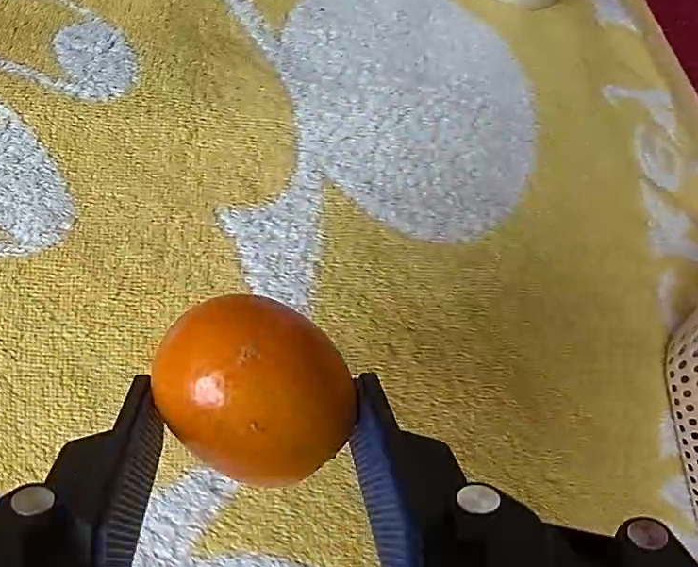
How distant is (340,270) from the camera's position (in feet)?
0.719

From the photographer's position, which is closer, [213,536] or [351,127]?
[213,536]

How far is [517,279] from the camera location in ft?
0.814

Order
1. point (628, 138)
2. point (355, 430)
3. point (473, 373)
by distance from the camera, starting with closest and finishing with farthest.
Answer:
1. point (355, 430)
2. point (473, 373)
3. point (628, 138)

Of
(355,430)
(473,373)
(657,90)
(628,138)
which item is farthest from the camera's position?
(657,90)

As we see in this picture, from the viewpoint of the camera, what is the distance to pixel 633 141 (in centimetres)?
31.7

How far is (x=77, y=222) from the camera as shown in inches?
7.43

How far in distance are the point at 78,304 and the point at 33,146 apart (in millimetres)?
64

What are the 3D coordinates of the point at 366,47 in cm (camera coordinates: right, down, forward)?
(1.1, -11.1, 26.1)

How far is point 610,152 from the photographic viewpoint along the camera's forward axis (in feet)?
0.996

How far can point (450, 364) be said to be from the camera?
22.3 cm

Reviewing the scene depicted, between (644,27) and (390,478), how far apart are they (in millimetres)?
440

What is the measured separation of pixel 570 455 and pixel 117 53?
9.95 inches

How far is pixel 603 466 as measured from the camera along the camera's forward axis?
234 millimetres

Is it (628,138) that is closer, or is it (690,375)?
(690,375)

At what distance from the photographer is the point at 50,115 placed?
0.625ft

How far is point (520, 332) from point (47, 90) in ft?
0.707

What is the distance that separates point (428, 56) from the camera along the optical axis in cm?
27.4

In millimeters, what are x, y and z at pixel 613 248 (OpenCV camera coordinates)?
(138, -16, 278)

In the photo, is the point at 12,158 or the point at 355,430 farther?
the point at 12,158

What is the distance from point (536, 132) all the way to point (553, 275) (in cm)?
7.7

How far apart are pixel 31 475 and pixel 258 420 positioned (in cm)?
10.8

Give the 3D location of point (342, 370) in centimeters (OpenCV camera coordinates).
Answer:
(-0.1, 1.6, 11.0)
